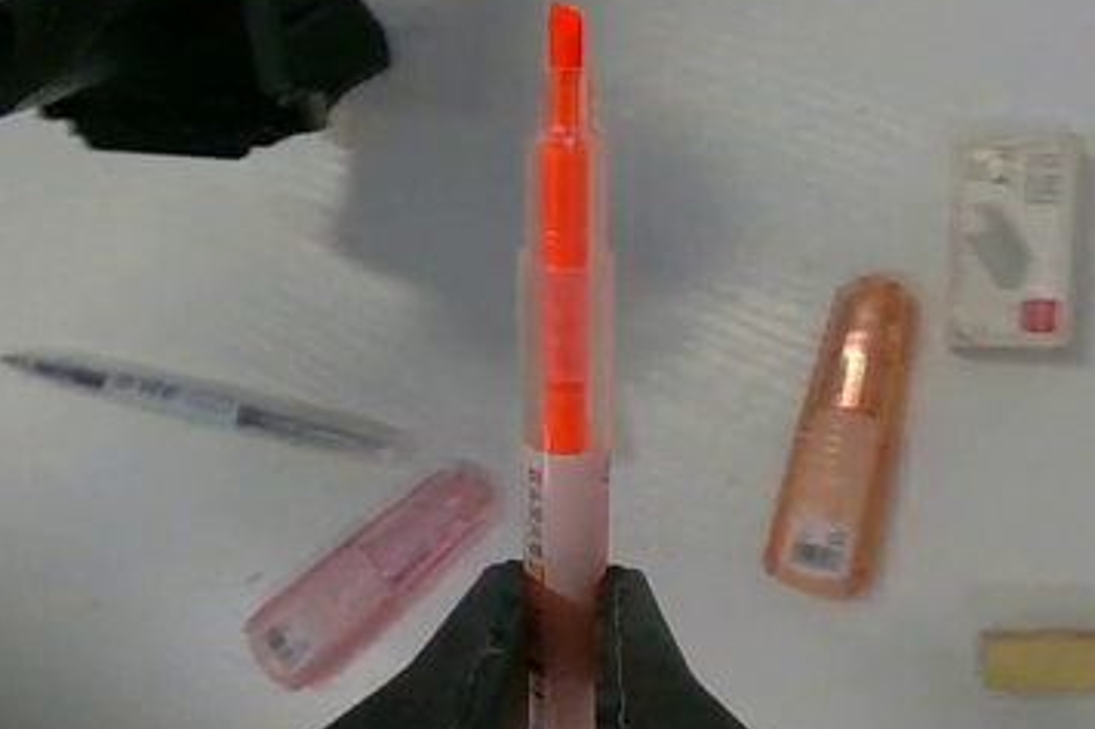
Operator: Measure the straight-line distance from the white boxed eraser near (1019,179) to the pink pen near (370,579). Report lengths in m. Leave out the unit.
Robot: 0.21
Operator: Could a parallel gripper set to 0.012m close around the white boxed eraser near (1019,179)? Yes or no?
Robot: No.
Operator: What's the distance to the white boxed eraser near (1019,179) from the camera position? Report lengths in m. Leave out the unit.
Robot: 0.30
